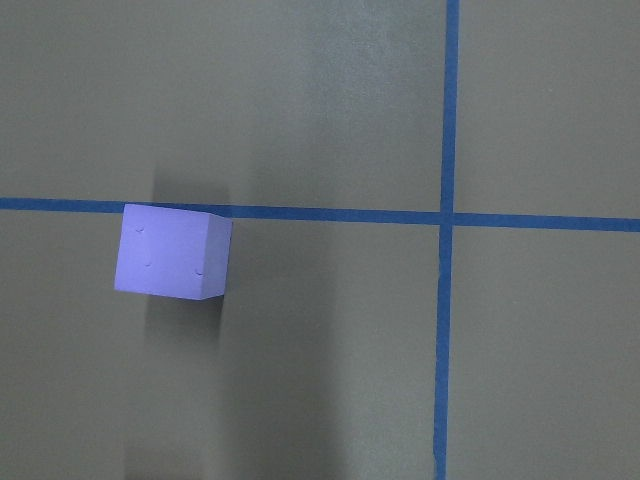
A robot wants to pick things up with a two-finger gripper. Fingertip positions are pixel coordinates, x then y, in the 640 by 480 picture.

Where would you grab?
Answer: [[142, 301], [216, 206]]

